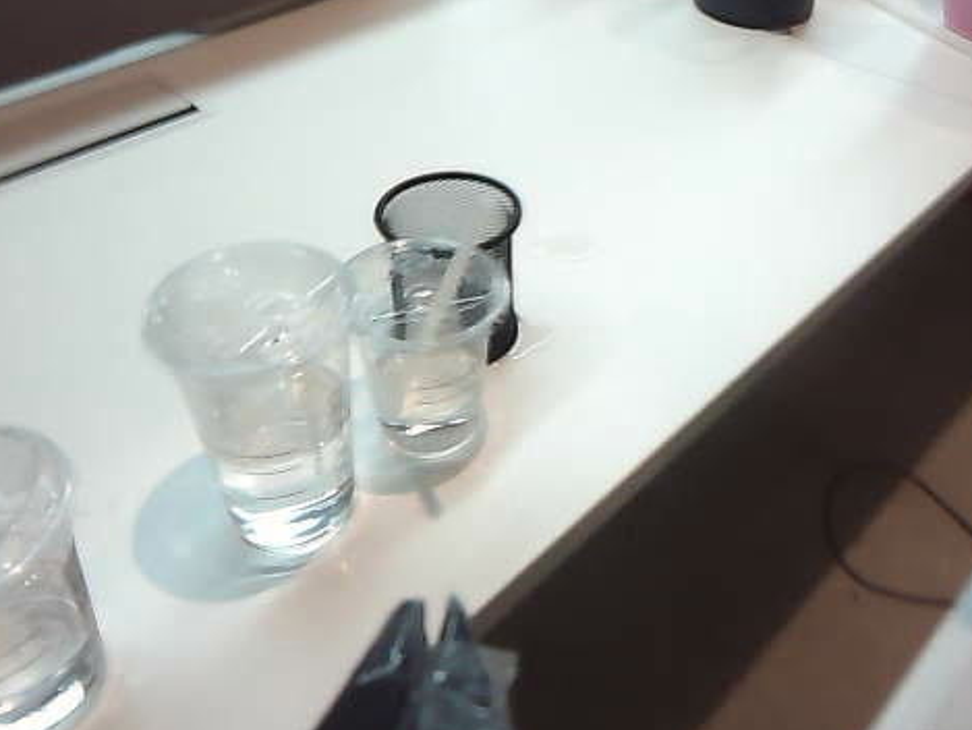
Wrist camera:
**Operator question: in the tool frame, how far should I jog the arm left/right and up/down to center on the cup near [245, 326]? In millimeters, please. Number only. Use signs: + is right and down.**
(-119, 153)

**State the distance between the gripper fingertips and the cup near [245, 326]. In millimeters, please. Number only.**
352

